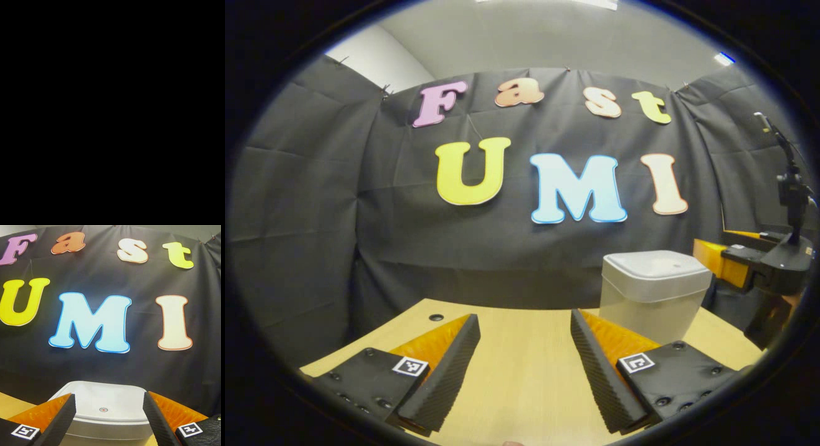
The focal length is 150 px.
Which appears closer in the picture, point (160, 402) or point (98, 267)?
point (160, 402)

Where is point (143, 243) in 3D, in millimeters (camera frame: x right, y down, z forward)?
(204, -643, 705)

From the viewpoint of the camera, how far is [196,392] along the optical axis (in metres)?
0.57

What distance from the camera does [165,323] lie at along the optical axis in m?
0.62

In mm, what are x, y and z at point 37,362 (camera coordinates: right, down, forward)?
(-328, 140, 583)

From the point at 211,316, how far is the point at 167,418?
0.74 m

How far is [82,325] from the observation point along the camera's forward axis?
614 millimetres

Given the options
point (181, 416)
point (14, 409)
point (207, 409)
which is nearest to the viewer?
point (181, 416)

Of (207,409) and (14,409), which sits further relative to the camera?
(207,409)

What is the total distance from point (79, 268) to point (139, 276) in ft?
1.03

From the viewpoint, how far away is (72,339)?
0.60m

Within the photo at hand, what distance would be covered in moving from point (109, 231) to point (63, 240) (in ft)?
1.01

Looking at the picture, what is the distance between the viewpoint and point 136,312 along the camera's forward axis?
63.0 centimetres

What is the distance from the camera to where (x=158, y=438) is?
0.08 m

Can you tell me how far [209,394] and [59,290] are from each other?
975mm

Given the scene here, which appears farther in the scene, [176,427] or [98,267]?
[98,267]

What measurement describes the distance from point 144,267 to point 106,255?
0.23 meters

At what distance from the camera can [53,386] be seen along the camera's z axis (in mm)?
569

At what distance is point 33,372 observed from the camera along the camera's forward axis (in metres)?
0.57

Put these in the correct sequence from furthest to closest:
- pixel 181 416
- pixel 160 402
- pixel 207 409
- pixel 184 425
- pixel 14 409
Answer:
pixel 207 409 → pixel 14 409 → pixel 160 402 → pixel 181 416 → pixel 184 425

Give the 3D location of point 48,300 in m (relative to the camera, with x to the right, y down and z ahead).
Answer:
(-0.297, -0.187, 0.634)

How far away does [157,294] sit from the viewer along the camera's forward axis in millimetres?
647

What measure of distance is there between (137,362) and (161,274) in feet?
1.71
